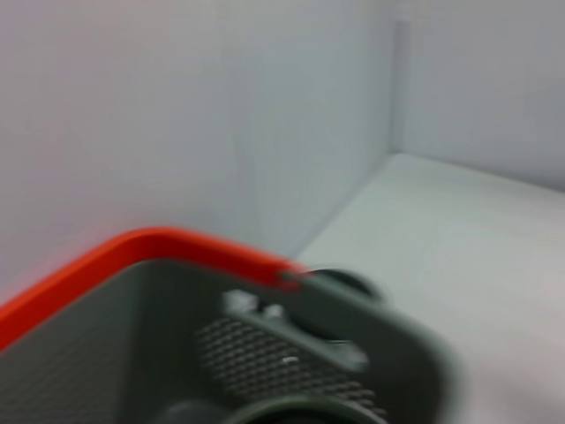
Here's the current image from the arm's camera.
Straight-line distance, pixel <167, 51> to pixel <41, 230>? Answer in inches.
6.4 in

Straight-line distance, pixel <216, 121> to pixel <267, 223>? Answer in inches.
6.5 in

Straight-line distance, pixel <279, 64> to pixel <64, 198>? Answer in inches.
10.7 in

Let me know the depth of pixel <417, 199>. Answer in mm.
760 mm

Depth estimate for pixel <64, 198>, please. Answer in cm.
36.6 cm

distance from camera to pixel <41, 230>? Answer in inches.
14.0 in

